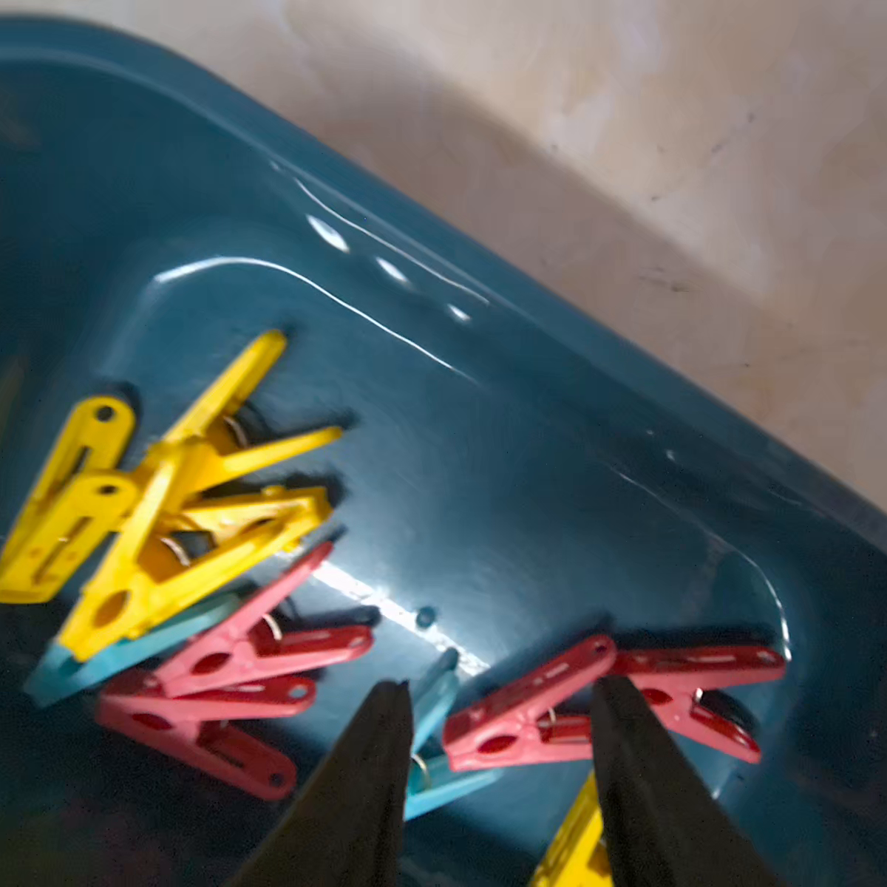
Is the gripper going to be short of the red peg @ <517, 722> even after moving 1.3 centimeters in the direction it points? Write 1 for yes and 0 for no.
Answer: 1
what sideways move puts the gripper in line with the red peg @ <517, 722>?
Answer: Around 0.6 centimeters to the right.
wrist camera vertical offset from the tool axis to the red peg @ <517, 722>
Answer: Moving 4.3 centimeters down aligns it.
